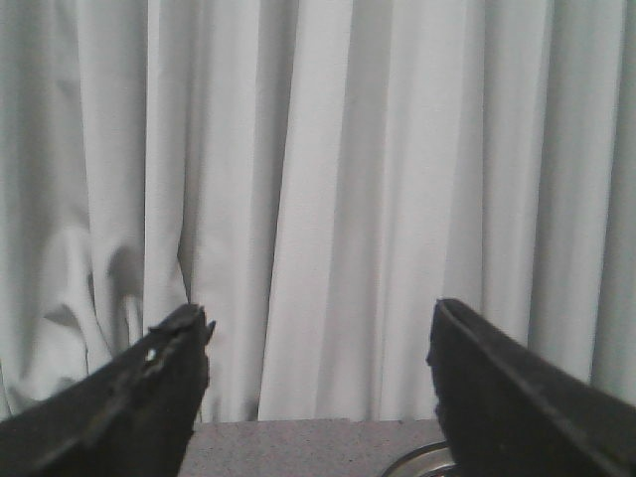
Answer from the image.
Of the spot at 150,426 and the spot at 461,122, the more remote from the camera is the spot at 461,122.
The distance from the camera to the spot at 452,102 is 67 centimeters.
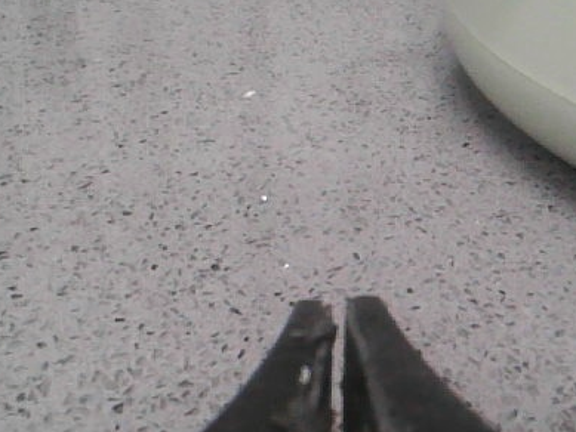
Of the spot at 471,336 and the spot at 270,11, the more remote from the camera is the spot at 270,11.
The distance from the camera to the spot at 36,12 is 32 centimeters.
